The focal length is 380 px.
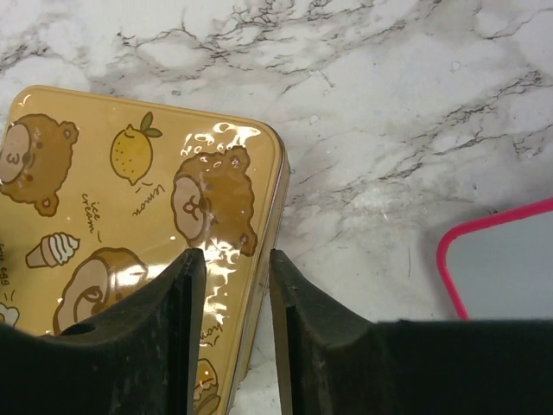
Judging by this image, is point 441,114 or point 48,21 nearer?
point 441,114

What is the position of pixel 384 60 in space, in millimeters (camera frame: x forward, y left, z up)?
(273, -77, 105)

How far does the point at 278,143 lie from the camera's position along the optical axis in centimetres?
20.6

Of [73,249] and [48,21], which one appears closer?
[73,249]

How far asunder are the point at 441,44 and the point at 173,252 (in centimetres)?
23.1

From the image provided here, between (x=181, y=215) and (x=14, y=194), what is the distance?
0.376ft

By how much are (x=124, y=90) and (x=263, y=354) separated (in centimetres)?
22.6

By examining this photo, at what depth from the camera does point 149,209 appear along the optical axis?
21.5 centimetres

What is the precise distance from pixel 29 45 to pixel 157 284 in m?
0.301

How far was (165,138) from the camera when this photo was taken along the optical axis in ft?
0.703

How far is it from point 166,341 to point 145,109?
0.531 ft

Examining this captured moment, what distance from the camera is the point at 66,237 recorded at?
0.221 metres

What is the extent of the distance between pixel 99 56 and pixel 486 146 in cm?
29.6

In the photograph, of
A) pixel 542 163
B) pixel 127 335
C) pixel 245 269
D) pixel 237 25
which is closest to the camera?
pixel 127 335

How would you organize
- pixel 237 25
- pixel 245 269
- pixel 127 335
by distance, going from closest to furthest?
pixel 127 335 < pixel 245 269 < pixel 237 25

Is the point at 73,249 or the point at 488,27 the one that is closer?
the point at 73,249

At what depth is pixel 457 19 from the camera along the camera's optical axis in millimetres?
271

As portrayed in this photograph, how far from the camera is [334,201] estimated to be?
27.0 centimetres

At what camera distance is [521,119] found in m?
0.264

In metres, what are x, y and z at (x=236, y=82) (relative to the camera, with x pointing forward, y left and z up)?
(0.280, 0.031, 0.094)

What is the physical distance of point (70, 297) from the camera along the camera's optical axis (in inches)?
8.62

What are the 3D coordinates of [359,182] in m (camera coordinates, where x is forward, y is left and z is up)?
(0.269, -0.057, 0.017)

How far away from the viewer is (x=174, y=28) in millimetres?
287
